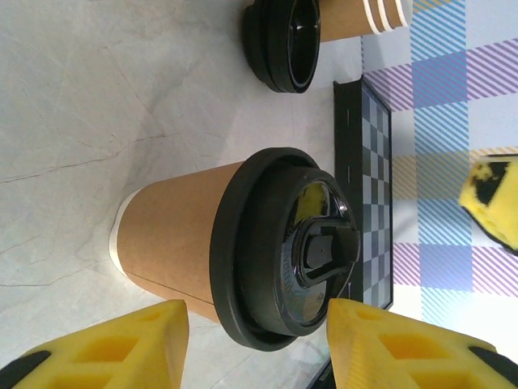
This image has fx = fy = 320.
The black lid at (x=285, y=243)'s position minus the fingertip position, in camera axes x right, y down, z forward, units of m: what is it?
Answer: (0.011, -0.018, 0.024)
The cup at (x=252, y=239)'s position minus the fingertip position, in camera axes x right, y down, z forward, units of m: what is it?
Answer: (-0.001, -0.020, 0.020)
